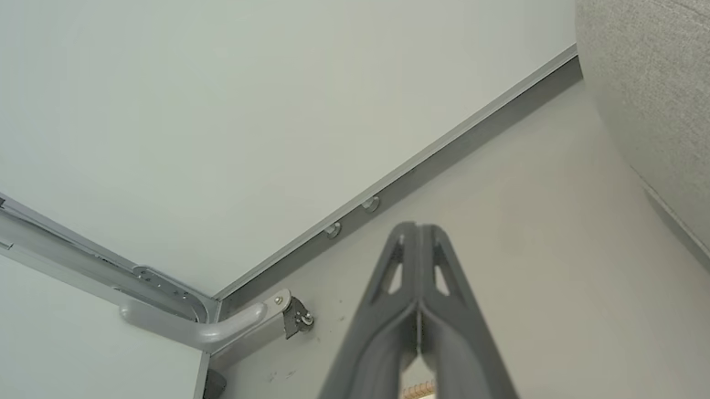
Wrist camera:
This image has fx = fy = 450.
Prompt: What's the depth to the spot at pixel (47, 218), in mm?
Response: Approximately 803 millimetres

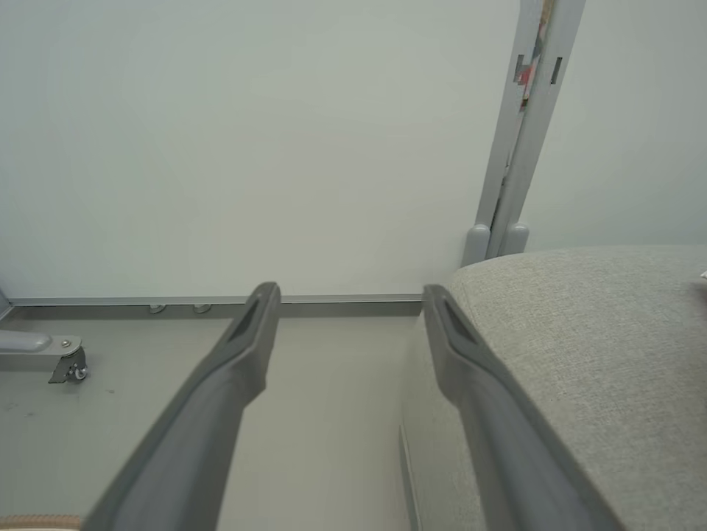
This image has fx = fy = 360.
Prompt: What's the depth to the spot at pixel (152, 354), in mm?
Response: Approximately 695 millimetres

